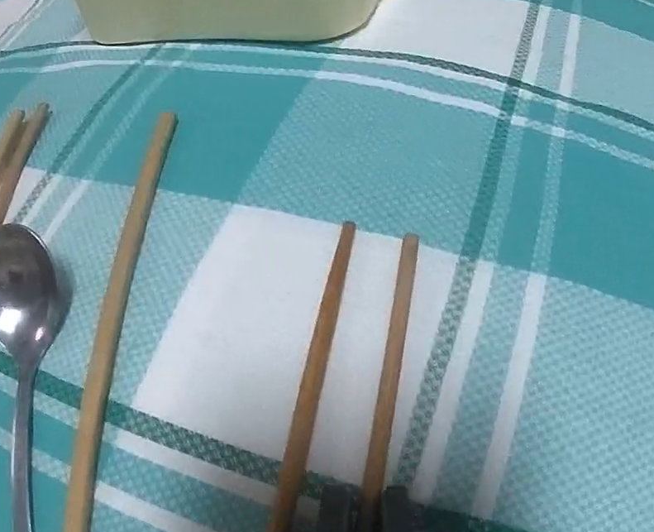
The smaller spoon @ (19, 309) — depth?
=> About 13.9 cm
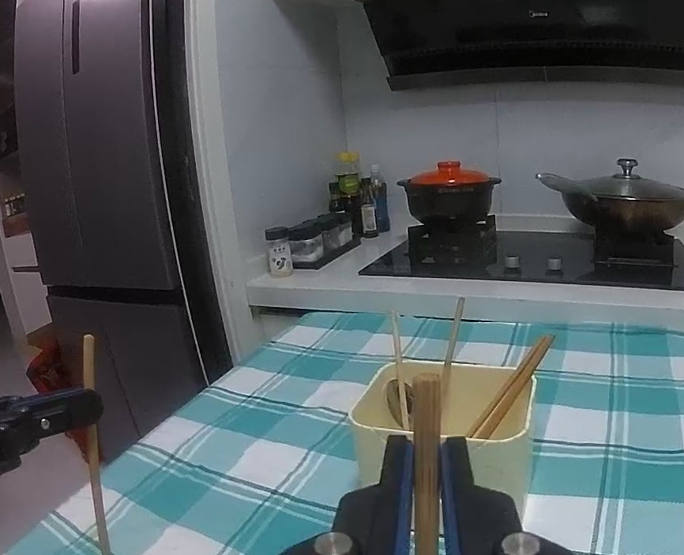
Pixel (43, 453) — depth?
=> About 187.8 cm
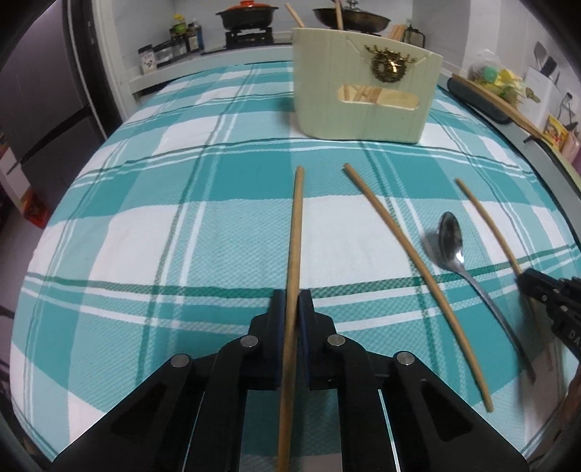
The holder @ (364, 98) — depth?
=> About 18.2 cm
